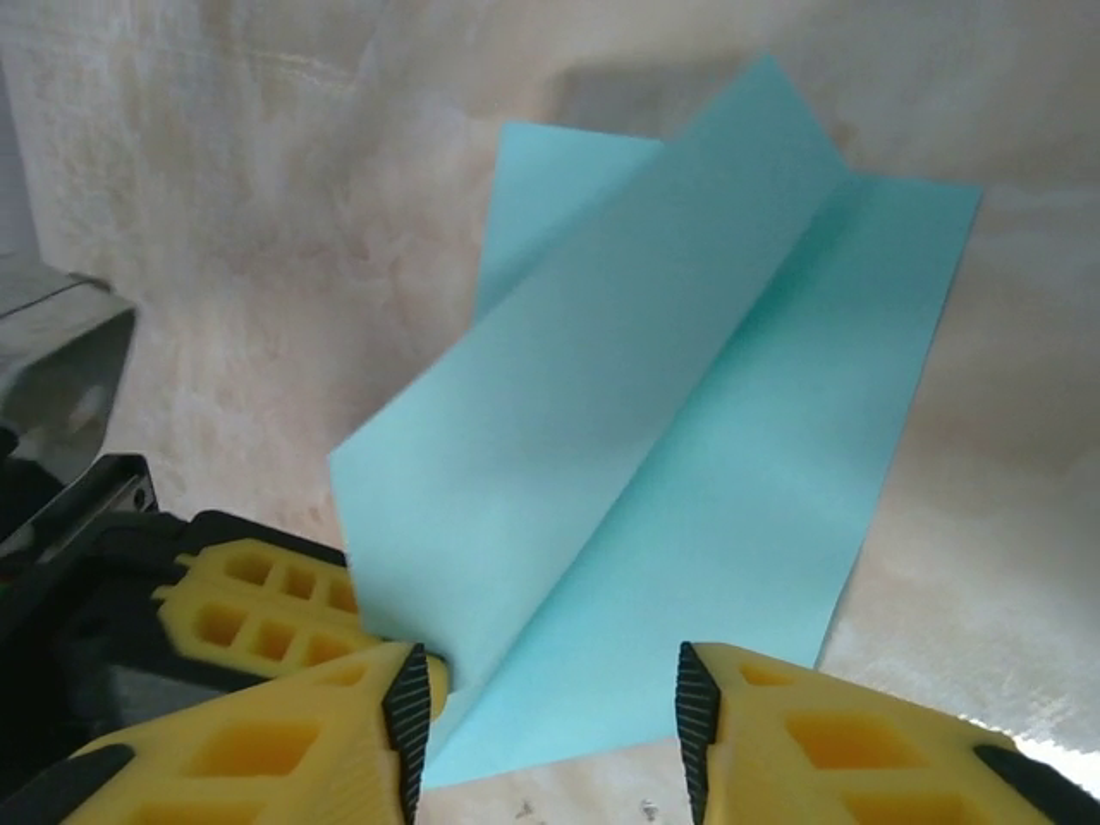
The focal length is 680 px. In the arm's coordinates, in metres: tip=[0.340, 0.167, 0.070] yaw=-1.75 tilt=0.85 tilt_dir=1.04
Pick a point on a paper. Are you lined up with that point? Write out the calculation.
Paper: at (731, 542)
Spot straight below the gripper: (771, 558)
Error right in the picture ~ -0.009 m
Error up in the picture ~ 0.000 m
Picture right, in the arm's axes = (cos(yaw), sin(yaw)) = (cos(-1.75), sin(-1.75)) = (-0.178, -0.984)
Picture up, in the arm's axes = (-sin(yaw), cos(yaw)) = (0.984, -0.178)
Move = error right * picture right + error up * picture up = -0.009 * (-0.178, -0.984) + 0.000 * (0.984, -0.178) = (0.002, 0.009) m
Target = tip + move = (0.340, 0.167) + (0.002, 0.009) = (0.342, 0.176) m
Length of the move = sqrt(0.002**2 + 0.009**2) = 0.009 m
Lined up (within 0.02 m)? 0.009 < 0.02, so yes
